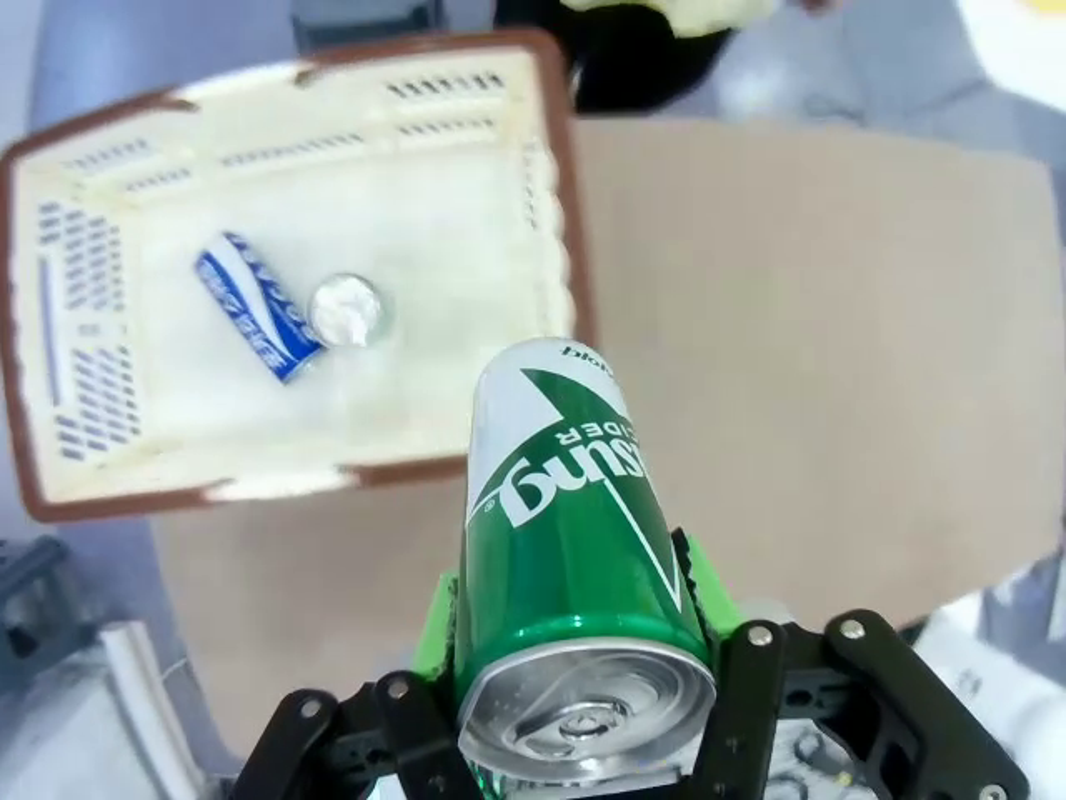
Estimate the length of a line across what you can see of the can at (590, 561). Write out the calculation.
True span ≈ 4.5 cm
Endpoints: (462, 561), (677, 561)
Span in the image = 677 - 462 = 215 px
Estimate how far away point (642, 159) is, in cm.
52.8
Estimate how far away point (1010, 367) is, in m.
0.62
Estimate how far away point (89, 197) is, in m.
0.38
